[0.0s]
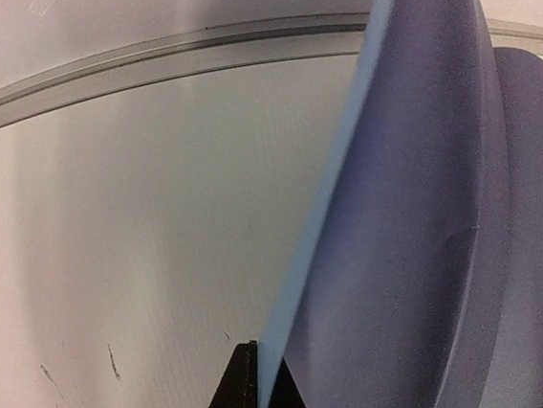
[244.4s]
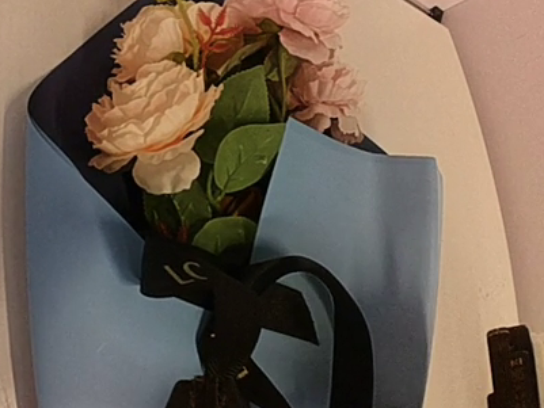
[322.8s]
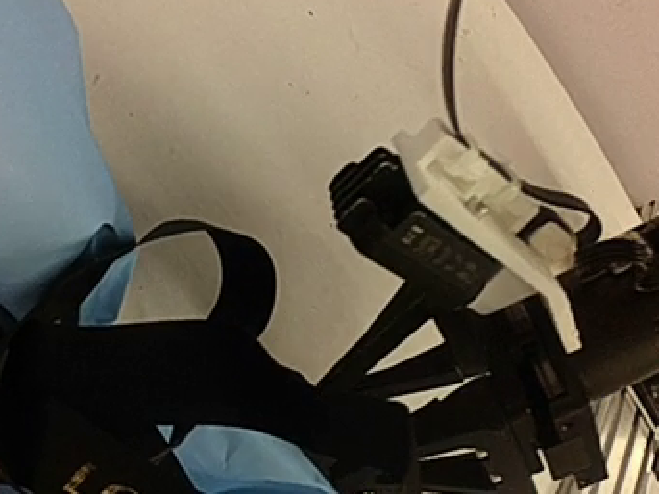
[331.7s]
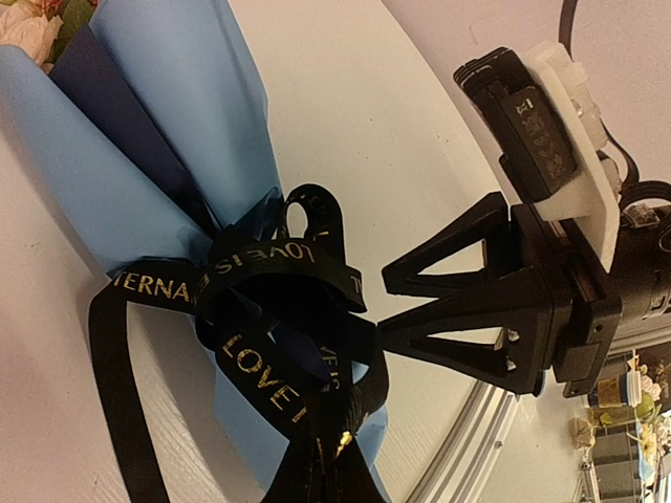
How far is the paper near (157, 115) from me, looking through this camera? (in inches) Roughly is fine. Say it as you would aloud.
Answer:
Six inches
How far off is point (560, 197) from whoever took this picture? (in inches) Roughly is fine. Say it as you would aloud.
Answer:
Four inches
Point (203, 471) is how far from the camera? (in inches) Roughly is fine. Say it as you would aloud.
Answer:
Eight inches
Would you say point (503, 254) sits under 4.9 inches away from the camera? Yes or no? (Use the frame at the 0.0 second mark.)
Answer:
No
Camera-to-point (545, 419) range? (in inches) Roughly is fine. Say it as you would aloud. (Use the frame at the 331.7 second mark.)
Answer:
Twenty inches
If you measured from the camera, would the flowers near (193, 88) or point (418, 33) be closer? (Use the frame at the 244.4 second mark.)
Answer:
The flowers near (193, 88)
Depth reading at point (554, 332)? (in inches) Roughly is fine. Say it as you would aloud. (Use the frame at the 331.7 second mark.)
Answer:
Five inches
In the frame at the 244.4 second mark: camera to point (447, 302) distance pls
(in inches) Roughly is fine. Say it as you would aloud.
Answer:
Nineteen inches
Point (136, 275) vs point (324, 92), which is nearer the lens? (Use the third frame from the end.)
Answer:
Point (136, 275)
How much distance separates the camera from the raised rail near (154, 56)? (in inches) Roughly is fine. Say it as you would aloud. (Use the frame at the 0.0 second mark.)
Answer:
Nine inches
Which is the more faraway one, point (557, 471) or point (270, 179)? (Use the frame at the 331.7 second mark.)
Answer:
Point (557, 471)
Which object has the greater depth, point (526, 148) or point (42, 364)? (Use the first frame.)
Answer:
Point (526, 148)
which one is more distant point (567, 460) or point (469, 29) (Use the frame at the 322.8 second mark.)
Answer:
Point (469, 29)
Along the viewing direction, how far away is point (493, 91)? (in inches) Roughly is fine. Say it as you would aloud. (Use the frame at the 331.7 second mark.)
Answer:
Four inches
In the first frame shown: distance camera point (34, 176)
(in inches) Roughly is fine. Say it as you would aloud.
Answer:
Eight inches
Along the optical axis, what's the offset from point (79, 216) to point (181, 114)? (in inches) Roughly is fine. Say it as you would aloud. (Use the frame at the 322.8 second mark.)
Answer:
Six inches
